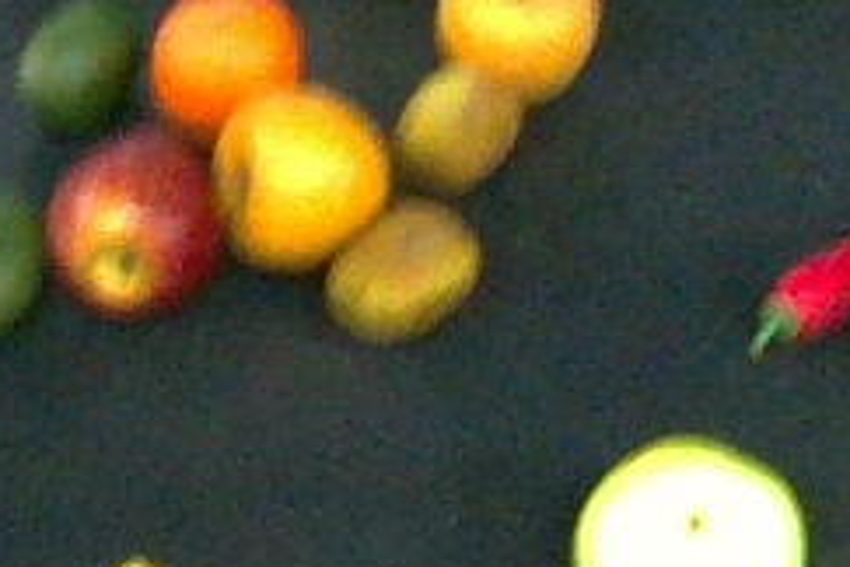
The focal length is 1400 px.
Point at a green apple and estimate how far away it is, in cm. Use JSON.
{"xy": [694, 530], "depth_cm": 51.2}
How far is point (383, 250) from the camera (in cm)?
64.7
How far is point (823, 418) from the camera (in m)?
0.62
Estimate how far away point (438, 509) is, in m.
0.59
